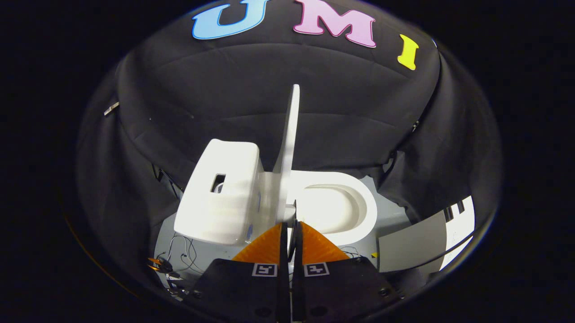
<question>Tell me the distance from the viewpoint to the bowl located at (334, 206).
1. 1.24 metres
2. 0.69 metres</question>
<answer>2</answer>
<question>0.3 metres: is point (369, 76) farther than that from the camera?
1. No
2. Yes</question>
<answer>2</answer>
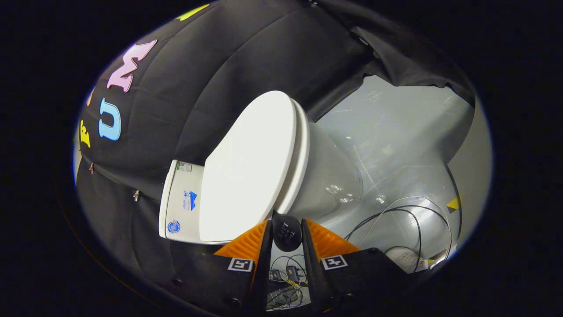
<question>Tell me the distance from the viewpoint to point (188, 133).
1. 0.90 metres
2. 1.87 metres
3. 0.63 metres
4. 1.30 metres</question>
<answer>3</answer>
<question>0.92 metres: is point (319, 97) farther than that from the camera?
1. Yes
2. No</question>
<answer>2</answer>
